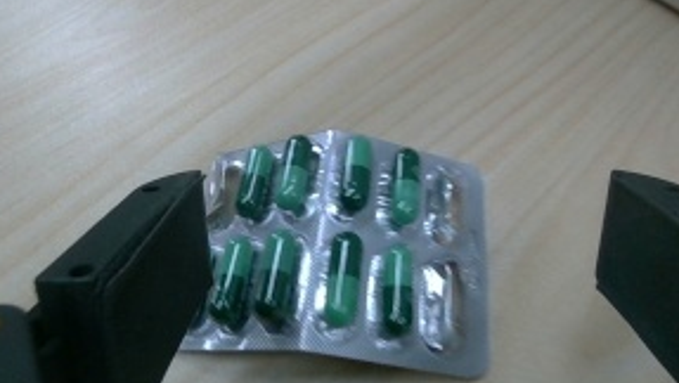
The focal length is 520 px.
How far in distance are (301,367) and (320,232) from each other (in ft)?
0.106

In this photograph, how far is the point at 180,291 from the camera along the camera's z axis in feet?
0.279

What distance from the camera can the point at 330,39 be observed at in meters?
0.179

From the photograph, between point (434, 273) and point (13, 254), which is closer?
point (434, 273)

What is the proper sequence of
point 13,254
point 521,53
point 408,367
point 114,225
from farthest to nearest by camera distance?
point 521,53
point 13,254
point 408,367
point 114,225

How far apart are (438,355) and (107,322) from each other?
7.7cm

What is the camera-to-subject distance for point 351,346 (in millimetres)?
115

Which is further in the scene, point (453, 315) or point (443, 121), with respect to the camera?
point (443, 121)

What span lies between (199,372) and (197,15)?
0.128 meters

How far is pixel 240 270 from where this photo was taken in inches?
4.86

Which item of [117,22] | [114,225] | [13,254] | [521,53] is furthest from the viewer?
[117,22]

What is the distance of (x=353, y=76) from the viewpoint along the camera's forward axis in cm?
16.9

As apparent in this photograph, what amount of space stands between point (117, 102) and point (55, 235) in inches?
1.90

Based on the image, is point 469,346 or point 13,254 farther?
point 13,254

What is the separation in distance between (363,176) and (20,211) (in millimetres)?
103

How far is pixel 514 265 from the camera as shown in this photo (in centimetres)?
13.3

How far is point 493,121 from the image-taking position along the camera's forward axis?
155 millimetres

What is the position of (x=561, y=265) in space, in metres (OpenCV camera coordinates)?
(0.058, 0.019, 0.131)

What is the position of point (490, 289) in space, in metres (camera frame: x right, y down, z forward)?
(0.039, 0.025, 0.130)

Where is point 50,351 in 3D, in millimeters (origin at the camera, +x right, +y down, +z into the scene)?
(-34, 19, 64)

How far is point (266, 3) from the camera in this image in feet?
0.627

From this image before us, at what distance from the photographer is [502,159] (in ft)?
0.487
